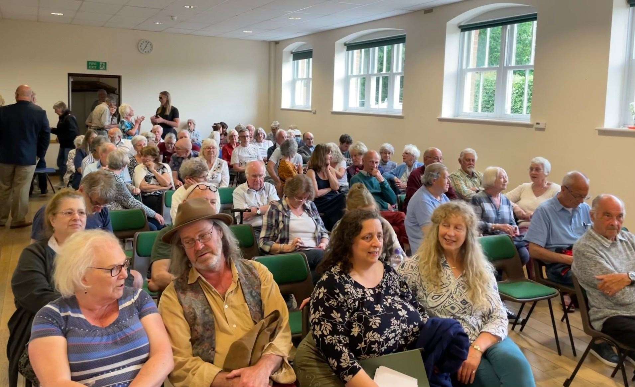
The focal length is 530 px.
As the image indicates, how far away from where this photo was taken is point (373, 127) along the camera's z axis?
10.2 metres

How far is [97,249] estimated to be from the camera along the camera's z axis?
1.88m

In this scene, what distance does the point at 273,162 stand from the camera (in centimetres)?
711

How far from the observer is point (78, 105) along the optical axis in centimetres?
1252

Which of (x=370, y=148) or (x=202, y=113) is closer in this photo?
(x=370, y=148)

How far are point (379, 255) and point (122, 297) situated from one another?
114 cm

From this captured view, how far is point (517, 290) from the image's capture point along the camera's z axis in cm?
349

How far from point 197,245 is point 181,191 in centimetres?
203

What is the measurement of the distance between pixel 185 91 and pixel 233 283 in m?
11.6

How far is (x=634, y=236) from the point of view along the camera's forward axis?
3348 millimetres

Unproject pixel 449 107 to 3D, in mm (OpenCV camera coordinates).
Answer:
(2134, -1387, 8531)

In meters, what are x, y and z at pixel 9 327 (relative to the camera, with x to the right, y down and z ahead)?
(-1.42, 0.62, 2.45)

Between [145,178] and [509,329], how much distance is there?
3.81 metres

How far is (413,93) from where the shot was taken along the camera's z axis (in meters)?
9.11

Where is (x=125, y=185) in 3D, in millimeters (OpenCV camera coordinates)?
(-1730, -72, 4773)

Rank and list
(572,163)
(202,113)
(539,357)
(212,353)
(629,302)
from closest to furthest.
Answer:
1. (212,353)
2. (629,302)
3. (539,357)
4. (572,163)
5. (202,113)

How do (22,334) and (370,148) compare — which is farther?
(370,148)

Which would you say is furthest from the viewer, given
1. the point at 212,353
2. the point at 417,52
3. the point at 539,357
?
the point at 417,52

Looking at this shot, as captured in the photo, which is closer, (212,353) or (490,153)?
(212,353)

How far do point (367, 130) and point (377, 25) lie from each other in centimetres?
197

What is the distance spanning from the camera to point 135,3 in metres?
8.88

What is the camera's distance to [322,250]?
152 inches

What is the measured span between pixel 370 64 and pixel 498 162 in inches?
166
